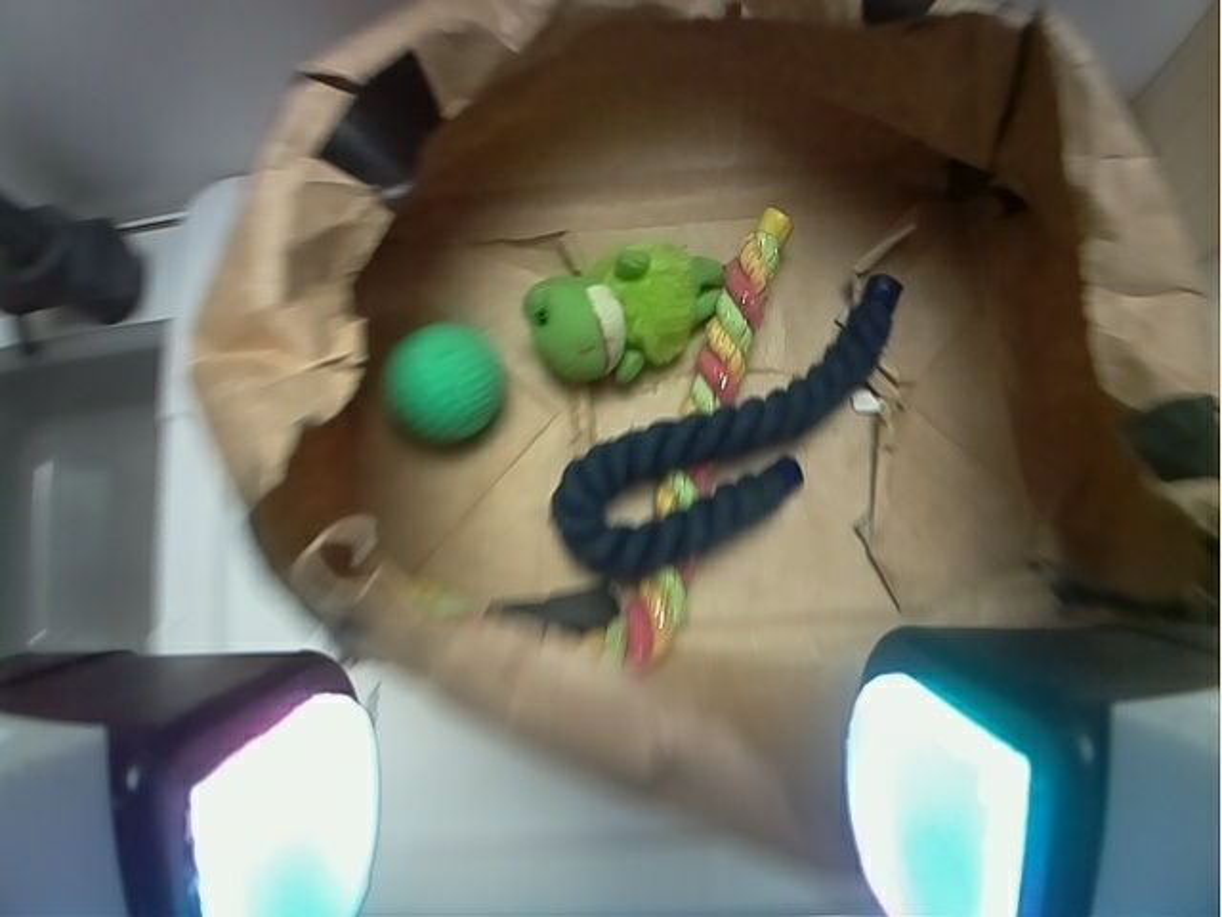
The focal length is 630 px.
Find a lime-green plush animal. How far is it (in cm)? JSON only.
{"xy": [621, 316], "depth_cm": 20.9}
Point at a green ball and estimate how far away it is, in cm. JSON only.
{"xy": [443, 381], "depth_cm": 20.8}
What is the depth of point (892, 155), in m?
0.233
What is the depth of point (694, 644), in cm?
21.9
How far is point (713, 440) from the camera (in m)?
0.208
